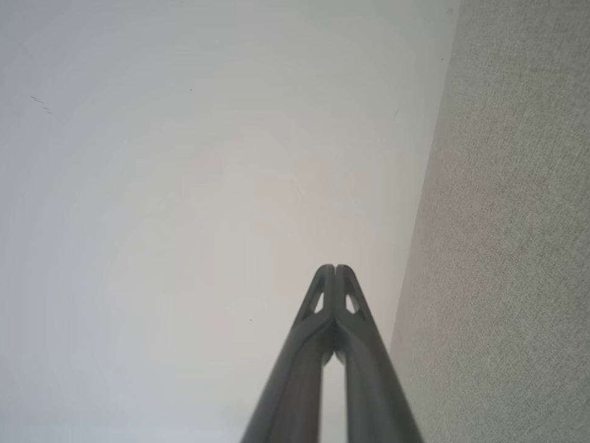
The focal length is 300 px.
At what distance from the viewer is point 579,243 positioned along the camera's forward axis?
0.452 feet

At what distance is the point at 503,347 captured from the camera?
20.5cm

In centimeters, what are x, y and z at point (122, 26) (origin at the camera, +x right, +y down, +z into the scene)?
(-24.3, -27.5, 44.7)

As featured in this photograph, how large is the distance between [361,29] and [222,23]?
7.82 inches

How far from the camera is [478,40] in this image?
24.7 cm

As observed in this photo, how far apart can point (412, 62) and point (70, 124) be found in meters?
0.533

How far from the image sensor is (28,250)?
59.5 cm

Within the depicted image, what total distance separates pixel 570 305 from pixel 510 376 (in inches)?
3.31

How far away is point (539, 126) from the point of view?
0.546ft

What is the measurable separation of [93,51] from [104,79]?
3.8 centimetres

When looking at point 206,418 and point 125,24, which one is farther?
point 206,418

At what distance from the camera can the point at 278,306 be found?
60.0 centimetres

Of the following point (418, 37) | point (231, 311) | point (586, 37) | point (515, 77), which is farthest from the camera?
point (231, 311)

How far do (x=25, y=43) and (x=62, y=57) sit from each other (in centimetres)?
5.5

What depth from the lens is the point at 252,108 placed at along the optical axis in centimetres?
47.3

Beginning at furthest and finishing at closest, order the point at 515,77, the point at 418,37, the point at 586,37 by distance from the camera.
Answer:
1. the point at 418,37
2. the point at 515,77
3. the point at 586,37

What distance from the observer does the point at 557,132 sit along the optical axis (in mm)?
150

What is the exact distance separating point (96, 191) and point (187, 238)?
6.51 inches

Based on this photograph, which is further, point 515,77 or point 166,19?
point 166,19

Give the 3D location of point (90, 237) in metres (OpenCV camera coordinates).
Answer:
(-0.361, 0.029, 0.577)

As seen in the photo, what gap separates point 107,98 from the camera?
1.588 feet

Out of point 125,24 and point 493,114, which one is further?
point 125,24

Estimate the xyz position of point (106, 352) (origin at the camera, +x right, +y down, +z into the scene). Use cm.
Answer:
(-39.6, 27.7, 68.2)
